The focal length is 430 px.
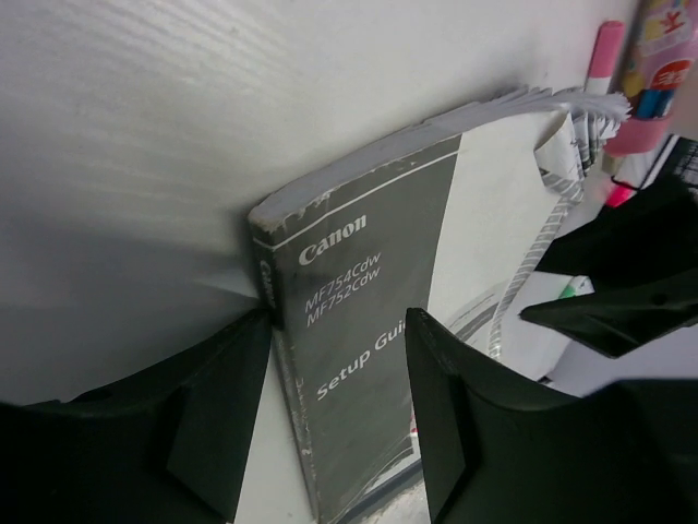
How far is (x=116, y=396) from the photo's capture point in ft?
0.235

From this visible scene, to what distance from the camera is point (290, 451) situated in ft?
0.717

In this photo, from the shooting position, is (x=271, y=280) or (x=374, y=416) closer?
(x=271, y=280)

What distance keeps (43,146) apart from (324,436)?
0.175 m

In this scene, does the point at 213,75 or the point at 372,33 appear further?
the point at 372,33

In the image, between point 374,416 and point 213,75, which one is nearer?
point 213,75

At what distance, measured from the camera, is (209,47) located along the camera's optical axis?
96mm

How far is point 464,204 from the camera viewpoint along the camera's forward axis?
190mm

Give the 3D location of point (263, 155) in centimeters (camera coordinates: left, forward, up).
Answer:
(2.5, 12.0, 3.2)

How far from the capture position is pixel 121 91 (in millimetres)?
87

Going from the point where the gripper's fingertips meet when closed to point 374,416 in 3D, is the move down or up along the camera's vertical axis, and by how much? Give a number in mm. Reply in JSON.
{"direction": "down", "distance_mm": 70}

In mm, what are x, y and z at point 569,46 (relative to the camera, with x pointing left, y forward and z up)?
(-117, 227, 119)

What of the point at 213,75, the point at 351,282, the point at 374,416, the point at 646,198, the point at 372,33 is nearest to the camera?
the point at 213,75

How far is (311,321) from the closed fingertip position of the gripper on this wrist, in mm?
12

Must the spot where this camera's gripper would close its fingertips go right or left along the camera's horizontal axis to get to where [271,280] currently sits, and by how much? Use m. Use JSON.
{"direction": "left", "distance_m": 0.020}

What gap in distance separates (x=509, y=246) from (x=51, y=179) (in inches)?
8.67

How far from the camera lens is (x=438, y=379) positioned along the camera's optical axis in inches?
3.64

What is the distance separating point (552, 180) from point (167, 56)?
0.598 ft

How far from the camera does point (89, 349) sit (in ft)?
0.353

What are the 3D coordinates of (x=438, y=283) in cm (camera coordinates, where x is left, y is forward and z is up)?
(-4.5, 22.1, -0.8)

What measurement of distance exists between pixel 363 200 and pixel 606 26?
208mm

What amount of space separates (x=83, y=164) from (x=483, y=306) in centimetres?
24.8

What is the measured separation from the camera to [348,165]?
0.140 m

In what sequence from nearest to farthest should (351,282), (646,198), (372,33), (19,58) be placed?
(19,58)
(372,33)
(351,282)
(646,198)

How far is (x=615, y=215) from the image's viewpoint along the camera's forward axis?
0.298m

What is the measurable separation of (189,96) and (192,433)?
74mm

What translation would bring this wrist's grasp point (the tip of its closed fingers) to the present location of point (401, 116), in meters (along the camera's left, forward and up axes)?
(-0.024, 0.006, 0.071)
